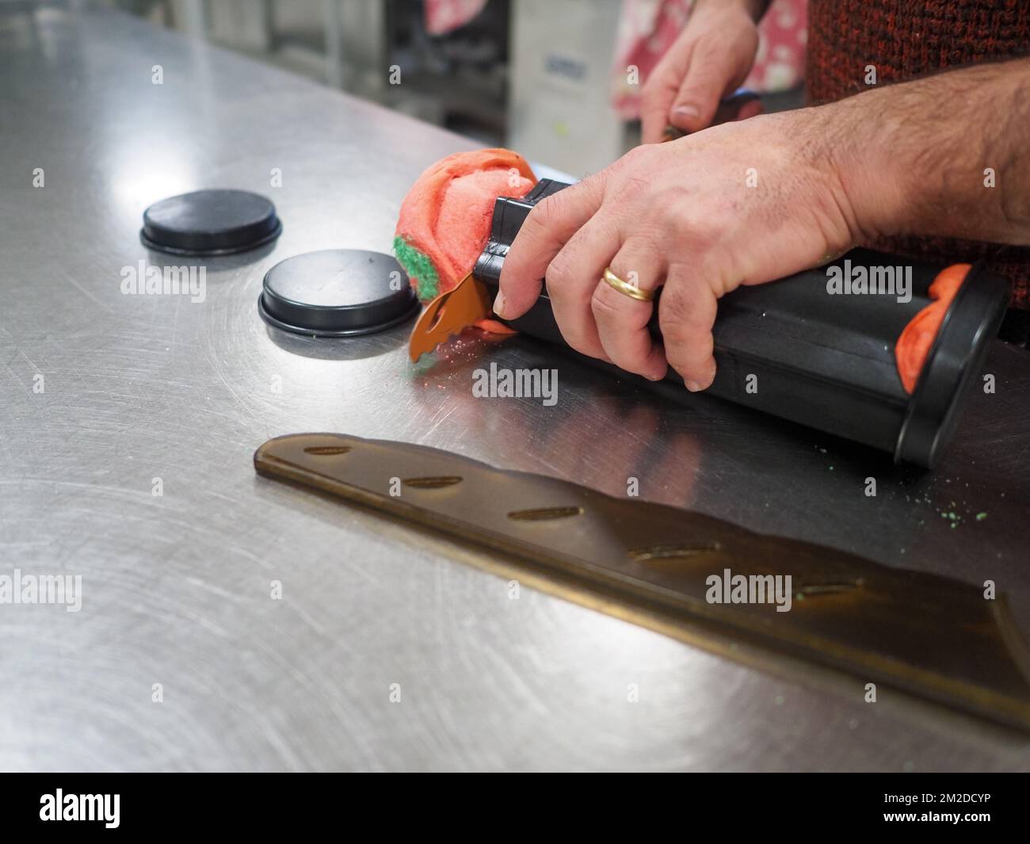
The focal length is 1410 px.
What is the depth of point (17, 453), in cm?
57.9
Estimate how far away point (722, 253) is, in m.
0.567
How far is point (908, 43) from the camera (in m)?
0.678
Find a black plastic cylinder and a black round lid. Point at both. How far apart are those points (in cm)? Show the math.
Black plastic cylinder: at (820, 344), depth ≈ 55.7 cm
Black round lid: at (336, 292), depth ≈ 66.6 cm
Gap in the image plane ≈ 20.8 cm
Depth gap = 66.6 - 55.7 = 10.9 cm
Distance = √(gap in the image plane² + depth gap²) = √(20.8² + 10.9²) = 23.5 cm
